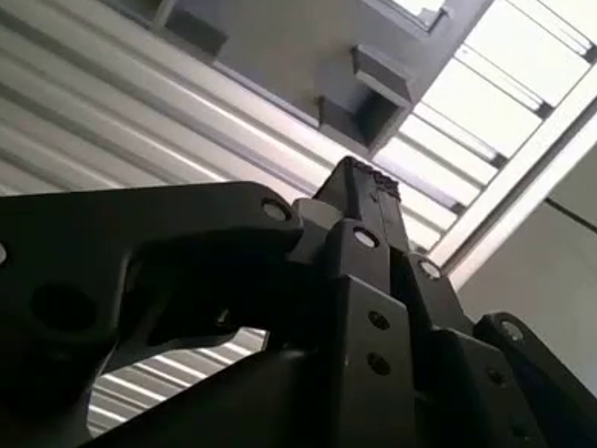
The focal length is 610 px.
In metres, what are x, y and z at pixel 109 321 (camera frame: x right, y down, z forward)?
(-0.022, 0.011, 0.072)

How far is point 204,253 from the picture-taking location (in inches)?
3.83

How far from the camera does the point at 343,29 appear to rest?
0.32 meters

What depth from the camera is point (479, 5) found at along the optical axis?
306 mm

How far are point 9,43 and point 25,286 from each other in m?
0.31

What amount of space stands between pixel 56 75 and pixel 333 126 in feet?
0.53

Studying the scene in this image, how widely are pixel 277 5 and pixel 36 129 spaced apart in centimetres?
16.2

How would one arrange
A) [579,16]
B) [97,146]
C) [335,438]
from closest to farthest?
[335,438], [579,16], [97,146]

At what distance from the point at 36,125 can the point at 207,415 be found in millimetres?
331

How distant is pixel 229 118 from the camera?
13.97 inches

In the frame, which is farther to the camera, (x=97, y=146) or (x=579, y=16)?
(x=97, y=146)

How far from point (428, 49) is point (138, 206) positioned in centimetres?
26.0

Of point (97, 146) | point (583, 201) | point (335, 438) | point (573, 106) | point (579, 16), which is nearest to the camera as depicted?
point (335, 438)

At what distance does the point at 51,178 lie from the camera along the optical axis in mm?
382

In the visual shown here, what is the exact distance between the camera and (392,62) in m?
0.32

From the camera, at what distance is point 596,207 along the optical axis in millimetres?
1337

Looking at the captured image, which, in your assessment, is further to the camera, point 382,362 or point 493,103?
point 493,103

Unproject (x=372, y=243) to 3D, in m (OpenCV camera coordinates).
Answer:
(0.015, 0.004, 0.118)

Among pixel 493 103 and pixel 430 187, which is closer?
pixel 493 103

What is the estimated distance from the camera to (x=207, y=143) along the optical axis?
364 millimetres

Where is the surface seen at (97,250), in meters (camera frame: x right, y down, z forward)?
(-0.026, 0.004, 0.081)

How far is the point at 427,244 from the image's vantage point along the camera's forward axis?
396mm

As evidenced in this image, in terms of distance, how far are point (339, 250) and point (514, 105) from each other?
0.895 feet
